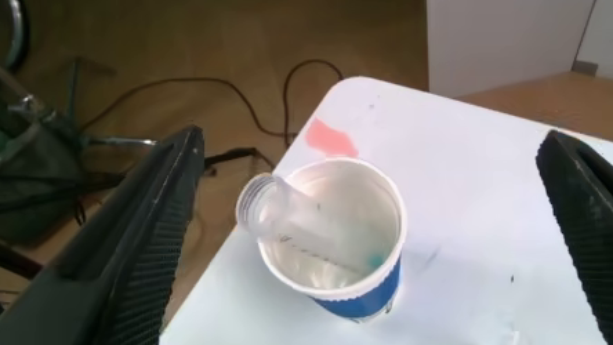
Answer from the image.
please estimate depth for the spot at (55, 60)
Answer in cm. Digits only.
191.5

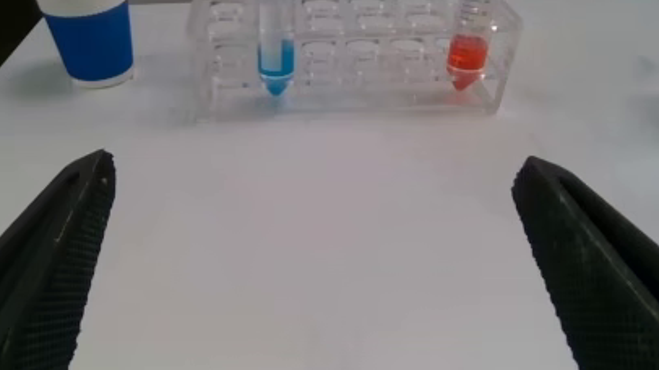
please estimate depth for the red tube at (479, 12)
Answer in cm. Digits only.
39.2

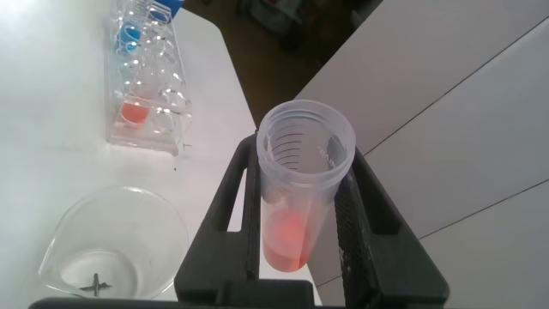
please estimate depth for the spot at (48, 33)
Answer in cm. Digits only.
36.5

